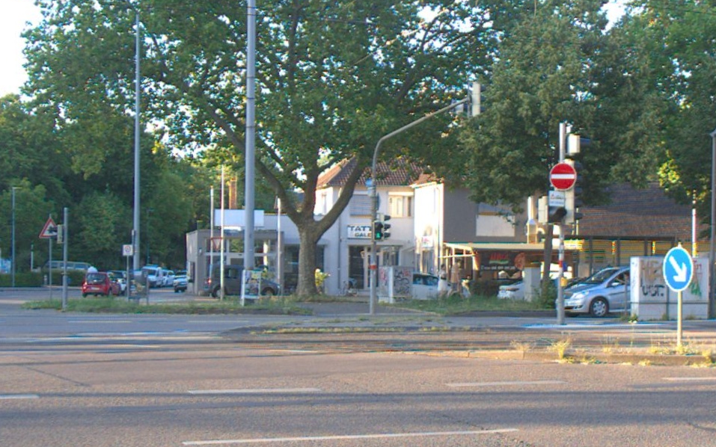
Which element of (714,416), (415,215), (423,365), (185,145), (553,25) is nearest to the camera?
(714,416)

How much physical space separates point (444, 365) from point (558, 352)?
2.45 meters

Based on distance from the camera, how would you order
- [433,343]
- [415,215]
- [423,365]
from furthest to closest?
1. [415,215]
2. [433,343]
3. [423,365]

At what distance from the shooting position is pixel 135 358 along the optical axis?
13972mm

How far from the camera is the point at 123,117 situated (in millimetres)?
48206

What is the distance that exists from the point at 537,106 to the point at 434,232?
3250 centimetres

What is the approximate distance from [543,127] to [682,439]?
3363 centimetres

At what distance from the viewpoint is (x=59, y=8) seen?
47.2 metres

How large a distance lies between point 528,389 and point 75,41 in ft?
113

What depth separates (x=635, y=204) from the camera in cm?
7251

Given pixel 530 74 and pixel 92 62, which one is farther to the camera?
pixel 92 62

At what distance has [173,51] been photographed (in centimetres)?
4241

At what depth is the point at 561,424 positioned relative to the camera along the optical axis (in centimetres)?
972

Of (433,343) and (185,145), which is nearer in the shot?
(433,343)

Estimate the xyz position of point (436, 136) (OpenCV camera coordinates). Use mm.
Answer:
(3045, -3205, 46922)

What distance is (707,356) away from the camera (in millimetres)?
15704

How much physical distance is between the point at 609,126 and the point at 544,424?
107 feet

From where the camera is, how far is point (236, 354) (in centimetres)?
1460

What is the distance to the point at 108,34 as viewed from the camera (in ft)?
142

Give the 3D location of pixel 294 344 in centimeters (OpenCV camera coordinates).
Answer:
(-84, 153, 1595)

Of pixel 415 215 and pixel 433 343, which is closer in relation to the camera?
pixel 433 343

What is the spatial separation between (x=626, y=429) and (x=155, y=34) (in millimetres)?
40768

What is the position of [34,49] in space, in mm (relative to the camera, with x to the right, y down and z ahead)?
(-12440, -6365, 46516)
